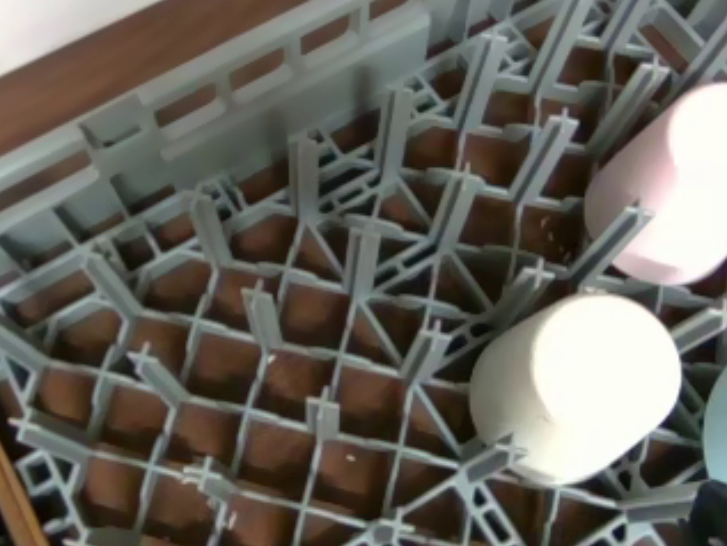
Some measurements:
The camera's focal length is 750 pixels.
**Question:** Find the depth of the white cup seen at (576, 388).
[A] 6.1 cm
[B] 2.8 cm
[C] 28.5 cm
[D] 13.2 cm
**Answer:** [C] 28.5 cm

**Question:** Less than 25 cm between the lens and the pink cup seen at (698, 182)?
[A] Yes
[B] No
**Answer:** [B] No

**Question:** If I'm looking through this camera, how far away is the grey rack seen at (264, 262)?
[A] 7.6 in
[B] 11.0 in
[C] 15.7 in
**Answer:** [C] 15.7 in

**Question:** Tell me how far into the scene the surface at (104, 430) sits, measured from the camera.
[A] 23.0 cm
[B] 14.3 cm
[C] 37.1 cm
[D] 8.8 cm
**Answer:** [C] 37.1 cm

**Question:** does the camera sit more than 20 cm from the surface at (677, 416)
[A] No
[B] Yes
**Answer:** [B] Yes

